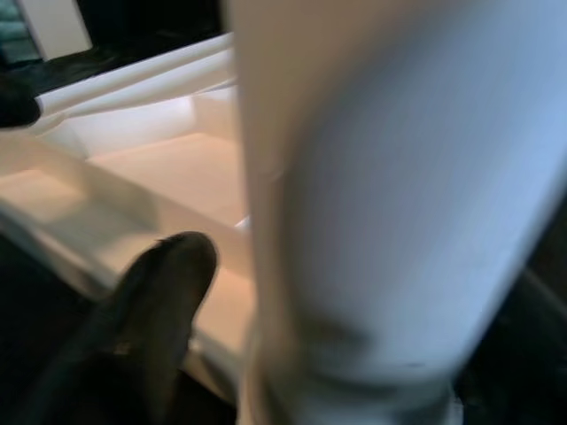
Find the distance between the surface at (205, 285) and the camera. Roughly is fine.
3 inches
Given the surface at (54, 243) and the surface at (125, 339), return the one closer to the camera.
the surface at (125, 339)
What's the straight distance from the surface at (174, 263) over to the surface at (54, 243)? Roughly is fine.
6 inches
